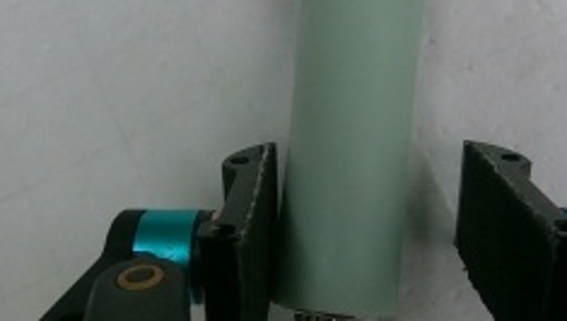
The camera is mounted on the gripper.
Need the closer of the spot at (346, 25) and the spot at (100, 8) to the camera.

spot at (346, 25)

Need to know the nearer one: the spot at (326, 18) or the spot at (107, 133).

spot at (326, 18)

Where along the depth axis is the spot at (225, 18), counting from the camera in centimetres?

11.8

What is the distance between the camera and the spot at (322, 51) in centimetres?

9.2

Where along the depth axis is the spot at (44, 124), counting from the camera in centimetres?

11.9

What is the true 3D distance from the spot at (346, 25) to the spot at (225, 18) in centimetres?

4.1

